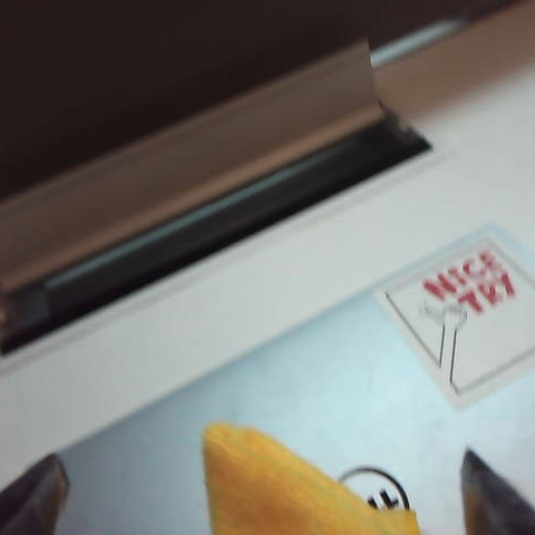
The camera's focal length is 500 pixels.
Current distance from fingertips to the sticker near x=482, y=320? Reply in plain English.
The gap is 0.222 metres.

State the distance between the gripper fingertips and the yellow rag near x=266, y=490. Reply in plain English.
0.109 metres away.

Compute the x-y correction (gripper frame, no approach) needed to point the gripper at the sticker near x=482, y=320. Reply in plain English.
Move 0.106 metres right and 0.086 metres down.

